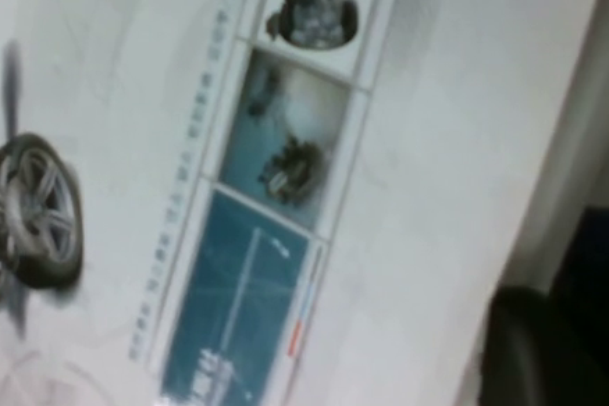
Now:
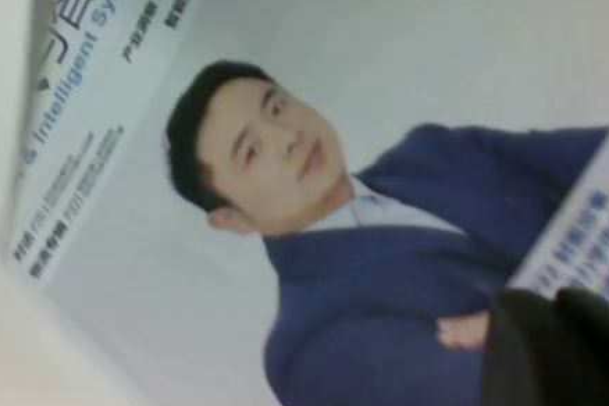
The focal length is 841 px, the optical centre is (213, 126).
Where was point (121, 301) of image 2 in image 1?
out of view
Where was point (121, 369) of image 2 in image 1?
out of view
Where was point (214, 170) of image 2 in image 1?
hidden
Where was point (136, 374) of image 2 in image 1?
out of view
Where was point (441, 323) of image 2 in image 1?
out of view
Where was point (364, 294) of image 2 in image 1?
out of view
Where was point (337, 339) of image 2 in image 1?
out of view
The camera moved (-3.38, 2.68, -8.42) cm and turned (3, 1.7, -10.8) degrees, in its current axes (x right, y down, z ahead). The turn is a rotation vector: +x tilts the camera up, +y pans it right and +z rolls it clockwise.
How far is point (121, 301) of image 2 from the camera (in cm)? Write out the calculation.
Match in image 1: out of view, so can't triangulate
Estimated depth ~ 29.5 cm
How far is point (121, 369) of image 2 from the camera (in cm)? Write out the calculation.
Match in image 1: out of view, so can't triangulate
Estimated depth ~ 29.3 cm
